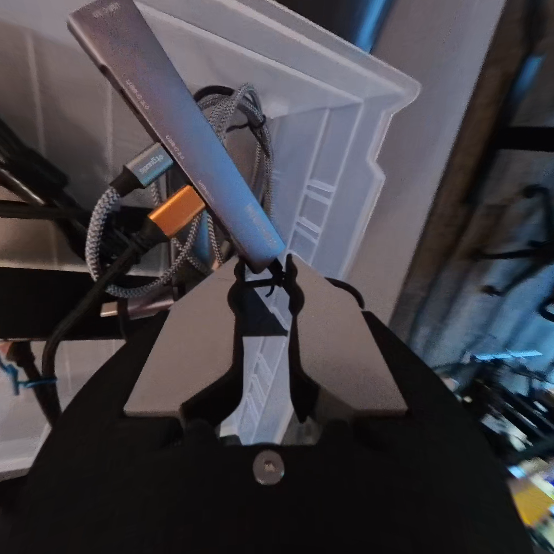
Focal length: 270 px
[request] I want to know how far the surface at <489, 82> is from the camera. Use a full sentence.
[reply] The z-distance from the camera to the surface at <489, 82> is 43.0 in.
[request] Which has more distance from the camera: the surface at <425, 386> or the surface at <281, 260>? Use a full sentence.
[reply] Between the surface at <281, 260> and the surface at <425, 386>, the object deeper in the scene is the surface at <281, 260>.
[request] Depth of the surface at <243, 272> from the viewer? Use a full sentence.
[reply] In camera coordinates, the surface at <243, 272> has a depth of 5.0 in.
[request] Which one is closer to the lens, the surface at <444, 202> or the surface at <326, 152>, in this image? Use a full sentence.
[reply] Between the surface at <444, 202> and the surface at <326, 152>, the one more in the foreground is the surface at <326, 152>.
